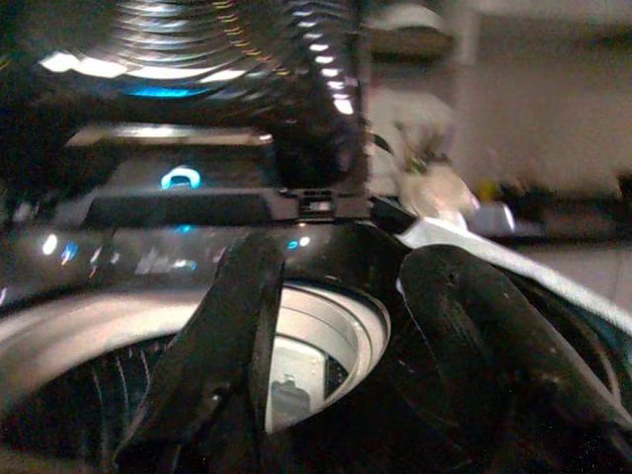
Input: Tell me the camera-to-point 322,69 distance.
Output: Approximately 18.3 inches
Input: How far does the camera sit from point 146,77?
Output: Approximately 17.4 inches
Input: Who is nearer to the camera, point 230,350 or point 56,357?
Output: Point 230,350
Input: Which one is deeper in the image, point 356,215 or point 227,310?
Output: Point 356,215
